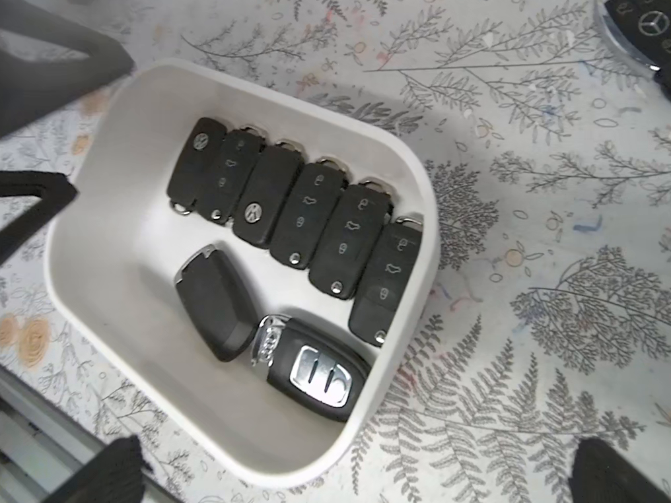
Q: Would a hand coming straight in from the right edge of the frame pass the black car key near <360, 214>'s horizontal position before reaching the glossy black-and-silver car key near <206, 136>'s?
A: Yes.
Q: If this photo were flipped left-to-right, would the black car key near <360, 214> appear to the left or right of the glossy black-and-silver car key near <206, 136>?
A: Left.
